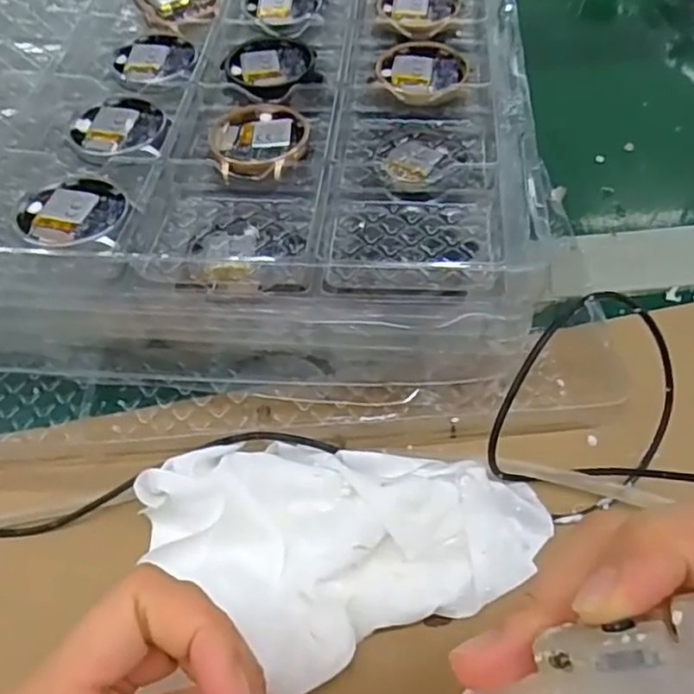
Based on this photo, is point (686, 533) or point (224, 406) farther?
point (224, 406)

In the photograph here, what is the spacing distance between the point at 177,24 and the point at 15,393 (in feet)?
0.69

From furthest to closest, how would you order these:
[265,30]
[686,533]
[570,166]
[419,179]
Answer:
[570,166] → [265,30] → [419,179] → [686,533]

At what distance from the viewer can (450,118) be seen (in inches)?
12.12

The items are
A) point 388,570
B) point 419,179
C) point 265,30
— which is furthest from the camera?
point 265,30

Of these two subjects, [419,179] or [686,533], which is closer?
[686,533]

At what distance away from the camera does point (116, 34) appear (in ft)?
1.17

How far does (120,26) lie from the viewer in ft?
1.18

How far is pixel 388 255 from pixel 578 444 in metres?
0.12

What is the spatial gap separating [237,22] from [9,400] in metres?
0.23

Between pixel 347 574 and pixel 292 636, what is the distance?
3.1cm

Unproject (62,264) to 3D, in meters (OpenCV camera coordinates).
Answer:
(-0.110, -0.032, 0.253)

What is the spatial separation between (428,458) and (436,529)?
33mm

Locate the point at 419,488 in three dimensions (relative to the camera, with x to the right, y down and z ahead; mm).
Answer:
(26, 52, 239)

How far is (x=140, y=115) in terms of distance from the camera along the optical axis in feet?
1.00

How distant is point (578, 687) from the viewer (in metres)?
0.13

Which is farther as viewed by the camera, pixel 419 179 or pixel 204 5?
pixel 204 5

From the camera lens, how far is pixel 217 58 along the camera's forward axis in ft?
1.08

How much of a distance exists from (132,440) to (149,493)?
1.95 inches

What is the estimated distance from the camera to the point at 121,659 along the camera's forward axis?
0.528 ft

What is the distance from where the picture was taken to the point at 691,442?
278 mm

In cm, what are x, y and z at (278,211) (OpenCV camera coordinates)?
(-2.8, -5.6, 27.1)

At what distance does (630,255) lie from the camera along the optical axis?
13.24 inches
